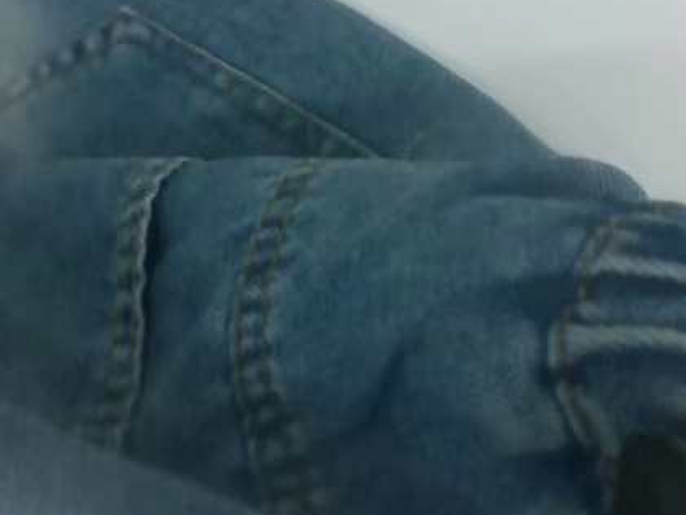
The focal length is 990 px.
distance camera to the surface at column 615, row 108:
0.224 m
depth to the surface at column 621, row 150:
0.221 m
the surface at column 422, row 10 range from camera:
0.244 m
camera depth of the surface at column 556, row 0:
0.234 m
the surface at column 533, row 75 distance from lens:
0.231 m
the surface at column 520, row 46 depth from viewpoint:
0.234 m
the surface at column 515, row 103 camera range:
0.230 m
